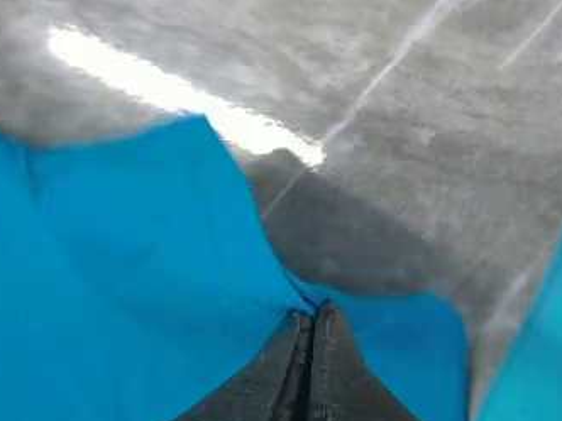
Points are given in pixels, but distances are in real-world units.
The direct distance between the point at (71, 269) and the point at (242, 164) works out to 0.100 m.
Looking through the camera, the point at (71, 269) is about 0.341 m away.
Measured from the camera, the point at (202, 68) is 0.348 m away.
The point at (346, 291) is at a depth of 0.328 m.
